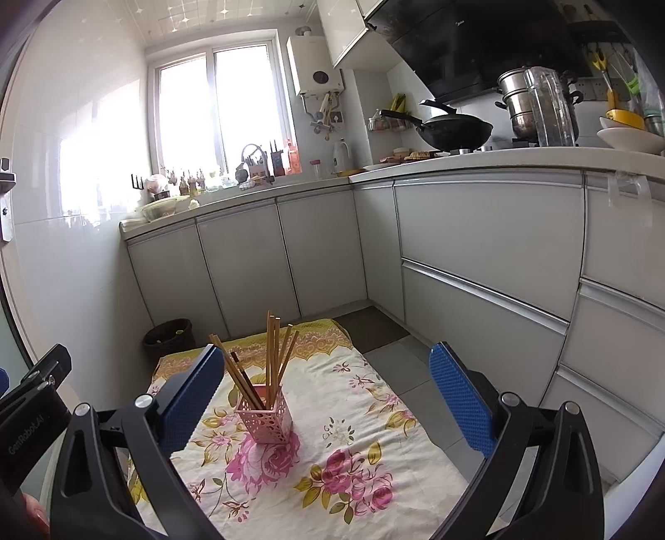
Question: Order point [427, 335] and point [175, 177] by distance to the camera: which is closest? Answer in a sentence.
Answer: The nearer one is point [427, 335].

Question: For the log: distance between point [427, 335] and point [454, 425]? Round it. Tell me briefly.
Answer: Around 0.4 metres.

Question: how far point [340, 98] from point [175, 177]
Round it. Tell me briefly.
Answer: Around 1.3 metres, point to point.

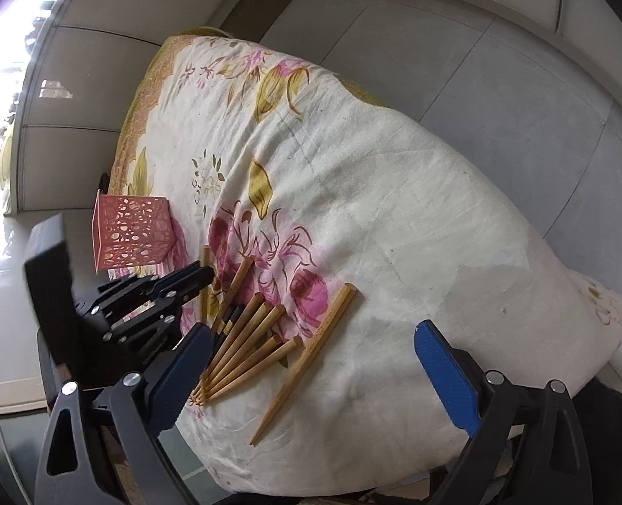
Question: Order point [285, 424] and point [428, 160] by distance to the camera: which is closest? Answer in a sentence.
Answer: The nearer one is point [428, 160].

Question: For the log: distance between point [428, 160] and point [215, 116]? Round it. Tell me briefly.
Answer: Around 0.2 metres.

Question: how far point [471, 244] from point [285, 424]
Round it. Tell me briefly.
Answer: Around 0.2 metres, point to point.

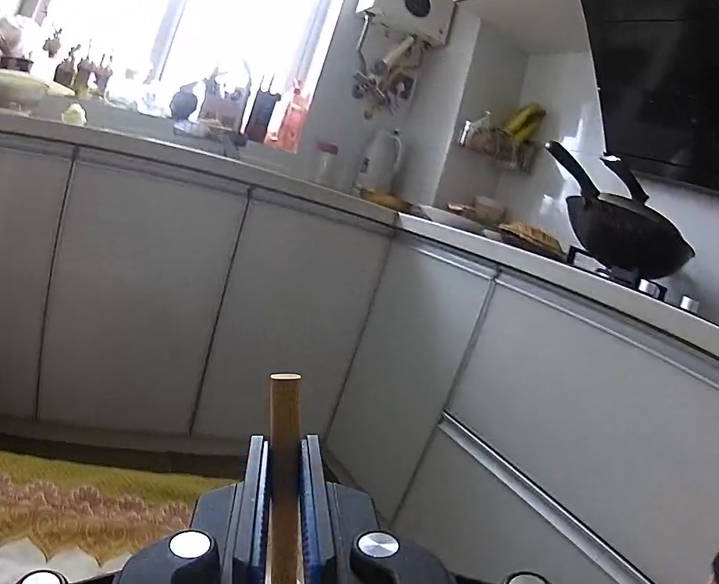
Question: Order point [525, 21] and point [446, 462] by distance to the camera: which is closest? Answer in a sentence.
Answer: The nearer one is point [446, 462].

Question: For the log: distance between point [270, 195] and point [83, 450]? Round it. Tell me briefly.
Answer: Around 0.8 metres.

Question: how far point [460, 17] from point [12, 405]
Round it. Tell me briefly.
Answer: Around 1.9 metres, point to point.

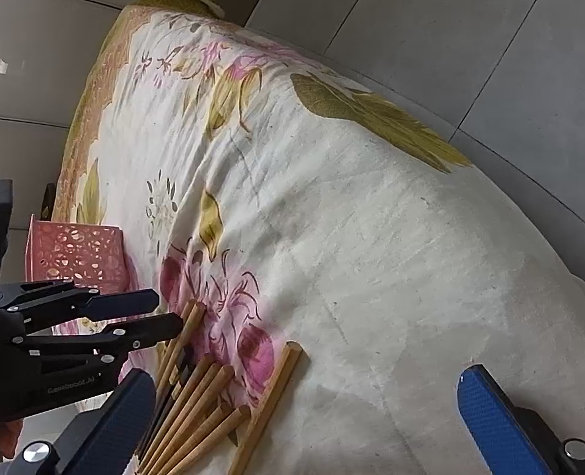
Question: Order point [379, 36] and point [182, 327] by distance to the camera: which is closest? Answer in a sentence.
Answer: The nearer one is point [182, 327].

Question: For the log: distance between point [265, 421] and point [379, 36]? Round it. Tell me briefly.
Answer: Around 0.6 metres.

Question: how far point [182, 327] from point [79, 45]
Round it. Tell me briefly.
Answer: Around 1.1 metres, point to point.

